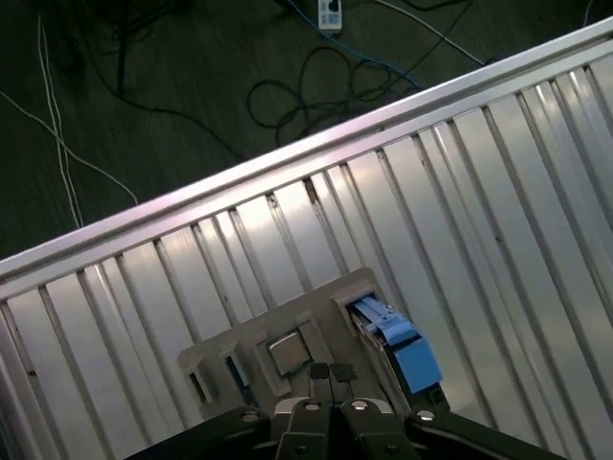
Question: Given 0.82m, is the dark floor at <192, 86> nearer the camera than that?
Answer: no

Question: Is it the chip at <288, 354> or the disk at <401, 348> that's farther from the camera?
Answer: the chip

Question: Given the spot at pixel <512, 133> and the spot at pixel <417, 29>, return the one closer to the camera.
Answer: the spot at pixel <512, 133>

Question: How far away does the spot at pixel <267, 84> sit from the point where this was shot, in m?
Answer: 1.233m

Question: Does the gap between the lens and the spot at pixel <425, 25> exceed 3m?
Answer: no

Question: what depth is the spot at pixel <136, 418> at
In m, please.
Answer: 0.367m

